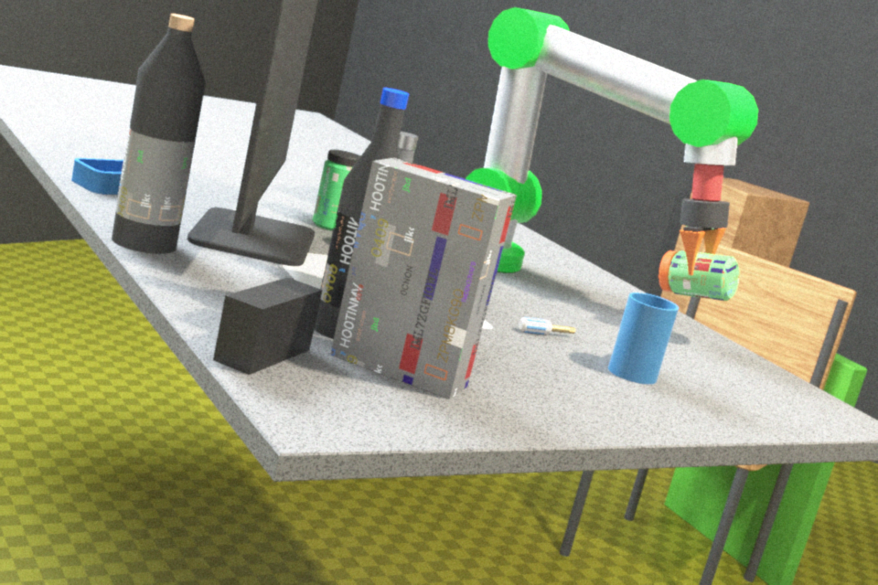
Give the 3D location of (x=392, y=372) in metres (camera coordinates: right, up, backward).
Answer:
(-0.052, -0.090, -1.323)

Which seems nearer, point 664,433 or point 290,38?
point 664,433

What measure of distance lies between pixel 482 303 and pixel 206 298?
0.363 meters

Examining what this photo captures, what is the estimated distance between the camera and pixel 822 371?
304.3cm

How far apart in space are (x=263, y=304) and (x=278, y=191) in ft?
2.978

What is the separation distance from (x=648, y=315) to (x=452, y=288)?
1.098ft

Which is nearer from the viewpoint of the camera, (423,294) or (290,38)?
(423,294)

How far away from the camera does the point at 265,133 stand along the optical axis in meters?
1.549

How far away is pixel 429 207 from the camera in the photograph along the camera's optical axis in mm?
1273

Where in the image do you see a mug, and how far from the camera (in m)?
(643, 338), 1.502 m

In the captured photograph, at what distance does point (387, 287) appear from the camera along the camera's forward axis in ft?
4.291

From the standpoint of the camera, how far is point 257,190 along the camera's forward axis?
160.7 cm

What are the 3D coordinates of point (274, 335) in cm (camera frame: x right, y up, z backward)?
(-17.6, -4.6, -125.9)

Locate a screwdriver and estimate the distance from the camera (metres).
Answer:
[541, 326], 1.616 metres

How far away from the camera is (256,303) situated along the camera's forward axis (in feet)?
4.035

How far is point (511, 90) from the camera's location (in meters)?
1.862

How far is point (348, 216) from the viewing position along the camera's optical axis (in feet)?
4.499

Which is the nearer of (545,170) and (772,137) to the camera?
(772,137)

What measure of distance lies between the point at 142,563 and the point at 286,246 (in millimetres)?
1183
